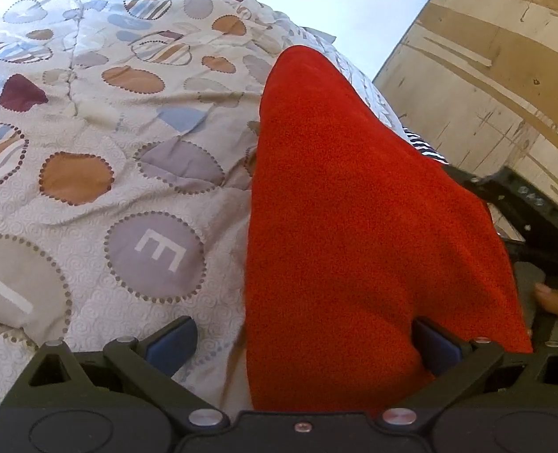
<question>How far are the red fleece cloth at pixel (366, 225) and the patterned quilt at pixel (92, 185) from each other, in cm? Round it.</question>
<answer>about 16 cm</answer>
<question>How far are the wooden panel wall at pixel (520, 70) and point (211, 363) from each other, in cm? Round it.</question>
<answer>about 119 cm</answer>
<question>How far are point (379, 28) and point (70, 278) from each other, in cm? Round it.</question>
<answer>about 169 cm</answer>
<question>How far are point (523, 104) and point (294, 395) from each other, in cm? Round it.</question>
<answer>about 108 cm</answer>
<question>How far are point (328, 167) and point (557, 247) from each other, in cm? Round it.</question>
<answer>about 20 cm</answer>
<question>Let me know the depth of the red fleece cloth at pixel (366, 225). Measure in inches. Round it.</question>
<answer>about 6 in</answer>
